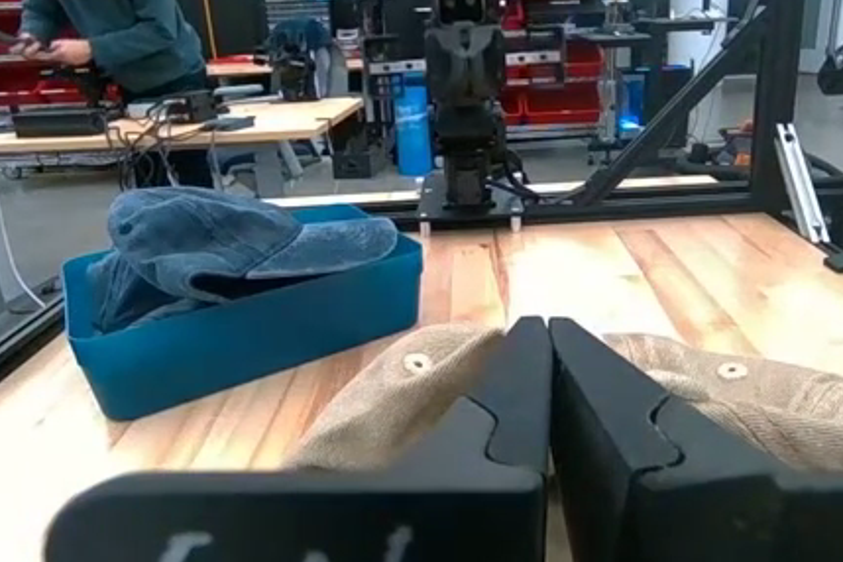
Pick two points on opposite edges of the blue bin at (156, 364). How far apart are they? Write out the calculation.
Actual size ≈ 24.5 cm
Opposite edges: (70, 338), (416, 320)
Apparent size = sqrt((416 - 70)^2 + (338 - 320)^2) = 346 px
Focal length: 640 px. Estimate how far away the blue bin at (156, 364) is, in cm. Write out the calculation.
Depth = focal length * actual size / apparent size = 640 * 24.5 / 346 = 45.3 cm
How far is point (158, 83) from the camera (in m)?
2.494
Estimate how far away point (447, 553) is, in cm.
3.4
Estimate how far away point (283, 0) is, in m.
4.974
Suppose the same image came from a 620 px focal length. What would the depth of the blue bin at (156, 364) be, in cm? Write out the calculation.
Depth = focal length * actual size / apparent size = 620 * 24.5 / 346 = 43.9 cm
